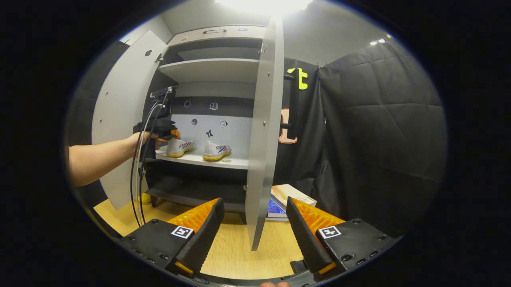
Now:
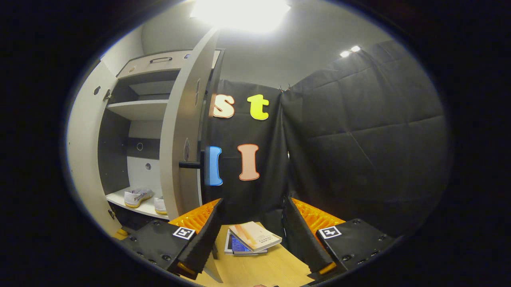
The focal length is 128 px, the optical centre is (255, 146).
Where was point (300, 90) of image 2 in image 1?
[337, 67]
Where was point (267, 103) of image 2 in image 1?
[306, 75]
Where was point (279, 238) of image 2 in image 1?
[313, 199]
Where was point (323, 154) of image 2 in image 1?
[358, 122]
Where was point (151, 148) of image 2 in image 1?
[199, 105]
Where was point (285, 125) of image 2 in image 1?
[322, 96]
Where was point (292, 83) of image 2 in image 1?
[328, 61]
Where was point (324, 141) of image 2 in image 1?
[359, 111]
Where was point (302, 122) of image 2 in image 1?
[340, 93]
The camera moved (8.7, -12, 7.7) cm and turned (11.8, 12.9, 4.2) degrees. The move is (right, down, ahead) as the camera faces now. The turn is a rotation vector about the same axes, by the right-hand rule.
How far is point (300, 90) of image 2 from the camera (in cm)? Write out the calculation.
In image 1: (337, 67)
Lens distortion: too large to triangulate
Estimated depth ≈ 88.0 cm
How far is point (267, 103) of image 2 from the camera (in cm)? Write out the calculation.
In image 1: (306, 75)
Lens distortion: too large to triangulate
Estimated depth ≈ 111.9 cm
